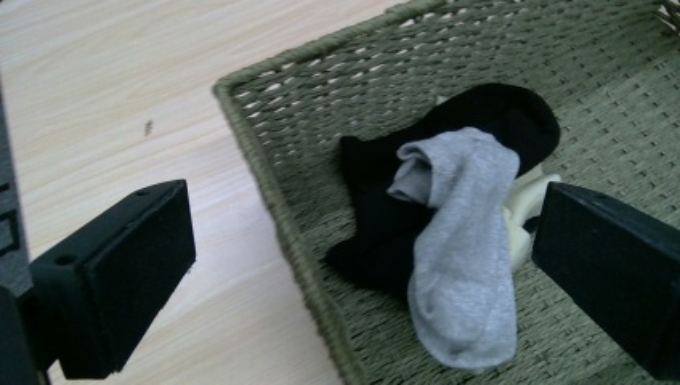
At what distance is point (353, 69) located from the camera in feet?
0.653

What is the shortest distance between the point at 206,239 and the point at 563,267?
239 millimetres

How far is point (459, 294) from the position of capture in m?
0.198

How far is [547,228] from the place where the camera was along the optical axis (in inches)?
3.44

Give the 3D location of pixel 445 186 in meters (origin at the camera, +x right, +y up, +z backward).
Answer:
(0.062, 0.004, -0.207)

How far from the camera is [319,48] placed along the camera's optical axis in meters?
0.172

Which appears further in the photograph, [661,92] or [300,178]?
[661,92]

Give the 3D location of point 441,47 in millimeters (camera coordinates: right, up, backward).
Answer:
(64, 91, -218)

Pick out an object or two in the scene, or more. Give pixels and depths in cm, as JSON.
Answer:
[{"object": "black sock", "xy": [377, 209], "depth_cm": 23.8}, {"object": "grey sock", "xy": [465, 265], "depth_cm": 20.0}]

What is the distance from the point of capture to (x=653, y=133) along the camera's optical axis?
276 mm

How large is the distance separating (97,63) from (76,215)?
15.1cm

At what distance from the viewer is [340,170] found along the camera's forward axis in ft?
0.884

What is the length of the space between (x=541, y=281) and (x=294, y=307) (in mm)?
172

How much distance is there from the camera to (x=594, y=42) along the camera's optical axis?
0.308m

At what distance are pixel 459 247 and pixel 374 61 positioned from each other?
4.62 inches

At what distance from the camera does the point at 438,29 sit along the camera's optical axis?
7.95 inches

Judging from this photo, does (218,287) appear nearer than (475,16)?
No
